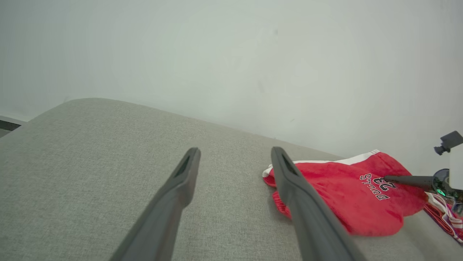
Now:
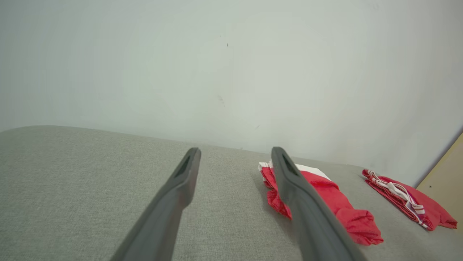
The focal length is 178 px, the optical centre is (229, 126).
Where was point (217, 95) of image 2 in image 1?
[257, 83]
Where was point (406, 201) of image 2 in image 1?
[444, 213]
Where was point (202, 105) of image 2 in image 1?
[240, 91]
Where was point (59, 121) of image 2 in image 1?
[109, 94]
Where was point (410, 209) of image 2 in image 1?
[447, 222]
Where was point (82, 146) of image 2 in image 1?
[139, 121]
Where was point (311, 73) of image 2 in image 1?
[359, 67]
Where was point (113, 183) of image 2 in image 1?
[172, 159]
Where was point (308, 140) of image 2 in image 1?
[343, 137]
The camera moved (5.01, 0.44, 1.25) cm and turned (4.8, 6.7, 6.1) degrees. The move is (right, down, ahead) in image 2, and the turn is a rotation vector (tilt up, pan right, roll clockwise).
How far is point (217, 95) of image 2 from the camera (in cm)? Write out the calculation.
Match in image 1: (257, 83)
Lens distortion: small
With the camera's turn undone = (257, 83) rotated by (-4.8, -6.7, -6.1) degrees = (232, 97)
Parallax in x = 232 - 217 = 15 px
Pixels from centre = 232 - 229 = 3 px
Depth = (focal length * move right - pixels from centre * move ahead) / parallax = (178 * 5.01 - 3 * 1.25) / 15 = (891.78 - 3.75) / 15 = 888.03 / 15 = 59.2 cm
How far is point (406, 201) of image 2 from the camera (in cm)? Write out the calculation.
Match in image 1: (444, 213)
Lens distortion: too large to triangulate
Depth ≈ 40.1 cm
